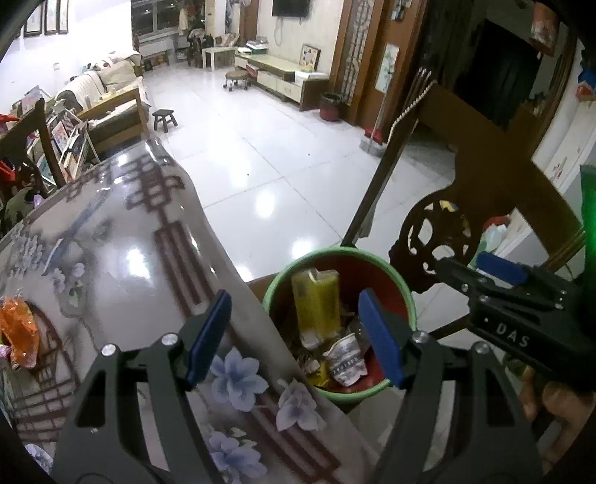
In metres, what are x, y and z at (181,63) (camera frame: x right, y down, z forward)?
(-2.803, -4.172, 3.938)

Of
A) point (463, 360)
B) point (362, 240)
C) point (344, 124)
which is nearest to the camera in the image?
point (463, 360)

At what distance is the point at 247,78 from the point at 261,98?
22.65 inches

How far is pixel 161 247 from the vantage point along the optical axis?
0.848 ft

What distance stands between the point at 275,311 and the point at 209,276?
0.13m

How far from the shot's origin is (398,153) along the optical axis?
16.62 inches

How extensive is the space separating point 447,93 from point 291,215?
3.578ft

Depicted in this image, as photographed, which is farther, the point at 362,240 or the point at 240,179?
the point at 240,179

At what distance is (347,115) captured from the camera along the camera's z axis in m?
2.14

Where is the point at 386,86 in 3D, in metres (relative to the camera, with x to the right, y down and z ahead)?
(0.822, -1.337, 1.656)

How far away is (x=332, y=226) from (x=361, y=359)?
0.99 meters

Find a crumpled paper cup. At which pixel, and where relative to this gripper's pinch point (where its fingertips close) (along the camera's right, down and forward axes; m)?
(346, 359), offset (0.086, 0.179, 0.207)

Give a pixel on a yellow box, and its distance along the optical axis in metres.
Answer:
(317, 302), 0.337 metres

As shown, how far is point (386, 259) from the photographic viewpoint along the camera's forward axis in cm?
119.0

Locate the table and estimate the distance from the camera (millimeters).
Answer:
(112, 261), 235 millimeters

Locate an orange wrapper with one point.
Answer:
(17, 331)

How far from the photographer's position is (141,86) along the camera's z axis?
1.80 m

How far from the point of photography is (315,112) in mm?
2243

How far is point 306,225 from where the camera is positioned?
4.219ft

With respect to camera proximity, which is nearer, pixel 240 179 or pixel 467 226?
pixel 467 226

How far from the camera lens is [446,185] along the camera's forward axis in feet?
5.64
